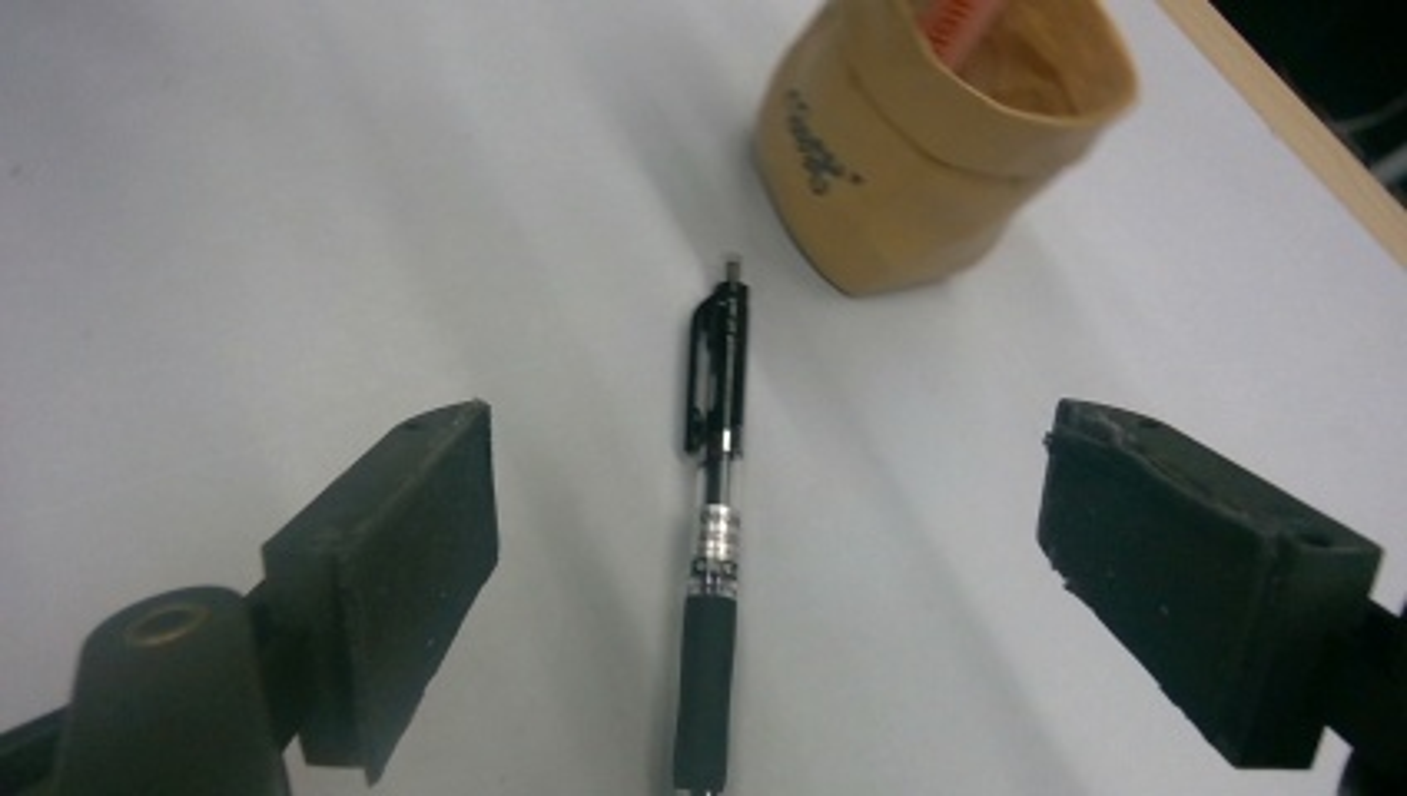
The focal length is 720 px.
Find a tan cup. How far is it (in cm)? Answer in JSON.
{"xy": [910, 150], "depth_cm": 17.0}
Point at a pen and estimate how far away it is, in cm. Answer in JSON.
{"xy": [721, 316], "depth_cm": 19.3}
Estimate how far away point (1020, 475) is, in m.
0.206
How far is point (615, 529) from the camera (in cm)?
16.9
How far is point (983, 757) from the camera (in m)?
0.167
